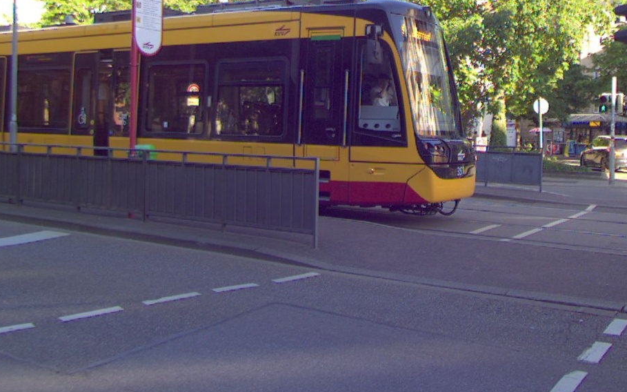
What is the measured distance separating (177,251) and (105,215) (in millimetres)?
2220

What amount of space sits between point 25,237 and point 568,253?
6.39 meters

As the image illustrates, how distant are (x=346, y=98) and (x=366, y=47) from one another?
89cm

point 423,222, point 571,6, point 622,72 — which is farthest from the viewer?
point 622,72

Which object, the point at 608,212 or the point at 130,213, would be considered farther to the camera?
the point at 608,212

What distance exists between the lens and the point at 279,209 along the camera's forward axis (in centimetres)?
817

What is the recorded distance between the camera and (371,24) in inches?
389

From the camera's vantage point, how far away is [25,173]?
10907 mm

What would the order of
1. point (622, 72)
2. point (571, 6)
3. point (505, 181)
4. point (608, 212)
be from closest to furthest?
point (608, 212)
point (505, 181)
point (571, 6)
point (622, 72)

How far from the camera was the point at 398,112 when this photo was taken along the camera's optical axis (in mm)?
9877

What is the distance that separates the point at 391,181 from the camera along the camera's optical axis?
9.98 meters

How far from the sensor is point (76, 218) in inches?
371

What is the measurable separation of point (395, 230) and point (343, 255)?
5.12 feet

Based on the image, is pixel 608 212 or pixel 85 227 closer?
pixel 85 227

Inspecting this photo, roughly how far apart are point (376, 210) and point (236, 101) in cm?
464

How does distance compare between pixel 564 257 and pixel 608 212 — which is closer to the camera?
pixel 564 257

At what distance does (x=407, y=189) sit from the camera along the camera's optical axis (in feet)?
32.5

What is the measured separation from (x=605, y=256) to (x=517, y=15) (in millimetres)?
15927

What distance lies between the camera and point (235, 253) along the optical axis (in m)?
7.59

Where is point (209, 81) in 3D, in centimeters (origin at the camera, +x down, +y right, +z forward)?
(-186, -173, 1136)

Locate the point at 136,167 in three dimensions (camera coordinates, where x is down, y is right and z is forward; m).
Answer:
(-0.39, -2.44, 9.50)

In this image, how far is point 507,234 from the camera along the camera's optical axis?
8.71 metres

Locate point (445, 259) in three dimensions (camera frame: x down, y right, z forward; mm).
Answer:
(637, 1410, 7212)
